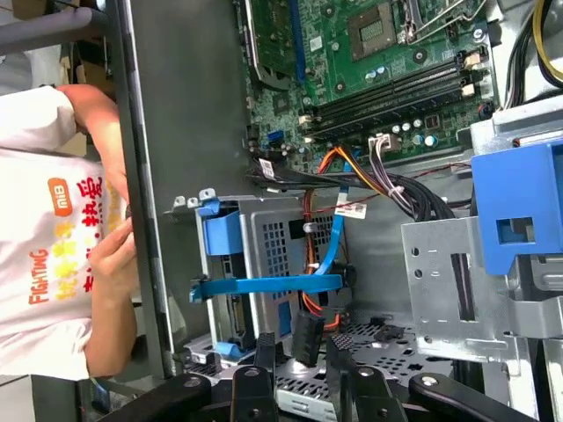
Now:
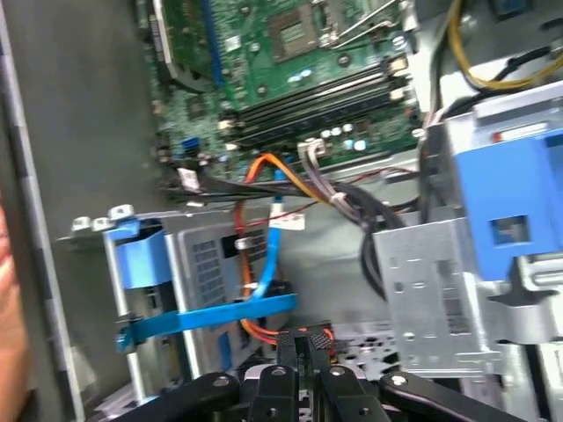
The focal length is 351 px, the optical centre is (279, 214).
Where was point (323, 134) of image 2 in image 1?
[393, 129]
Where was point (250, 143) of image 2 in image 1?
[325, 137]
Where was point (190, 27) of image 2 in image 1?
[277, 33]
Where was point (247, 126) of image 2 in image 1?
[324, 120]
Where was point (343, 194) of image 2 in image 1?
[401, 188]
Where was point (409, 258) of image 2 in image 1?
[430, 248]
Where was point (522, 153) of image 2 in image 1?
[531, 159]
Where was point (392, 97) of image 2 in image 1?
[464, 93]
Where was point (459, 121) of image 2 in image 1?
[482, 127]
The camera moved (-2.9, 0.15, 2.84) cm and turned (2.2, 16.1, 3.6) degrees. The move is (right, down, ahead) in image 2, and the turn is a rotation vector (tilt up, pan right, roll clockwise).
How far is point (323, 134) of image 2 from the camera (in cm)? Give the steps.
In image 1: (393, 129)
Lens distortion: small
Without the rotation = (393, 129) rotated by (-2.2, -16.1, -3.6) degrees = (285, 143)
Parallax in x = 285 - 323 = -38 px
Pixels from centre = 285 - 279 = 6 px
Depth = (focal length * move right - pixels from centre * move ahead) / parallax = (351 * (-2.9) - 6 * 2.84) / (-38) = (-1017.9 - 17.04) / (-38) = -1034.94 / (-38) = 27.2 cm
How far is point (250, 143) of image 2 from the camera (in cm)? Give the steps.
In image 1: (325, 137)
Lens distortion: small
Without the rotation = (325, 137) rotated by (-2.2, -16.1, -3.6) degrees = (221, 151)
Parallax in x = 221 - 250 = -29 px
Pixels from centre = 221 - 279 = -58 px
Depth = (focal length * move right - pixels from centre * move ahead) / parallax = (351 * (-2.9) - (-58) * 2.84) / (-29) = (-1017.9 - (-164.72)) / (-29) = -853.18 / (-29) = 29.4 cm
